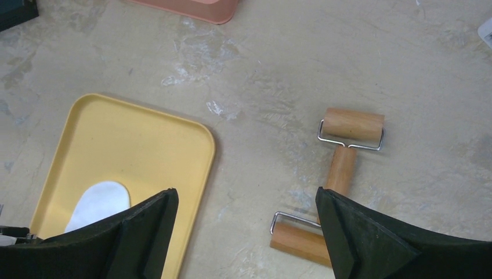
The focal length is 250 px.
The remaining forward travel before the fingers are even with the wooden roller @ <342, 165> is 86 mm.
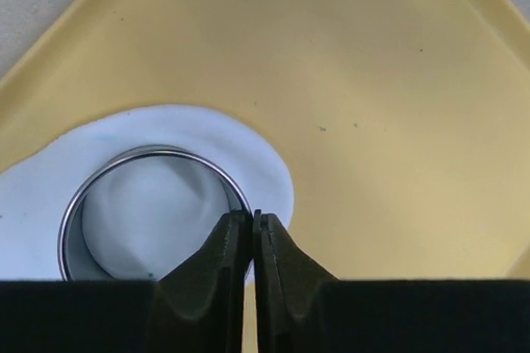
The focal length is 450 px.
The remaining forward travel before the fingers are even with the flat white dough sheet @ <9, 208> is 8 mm.
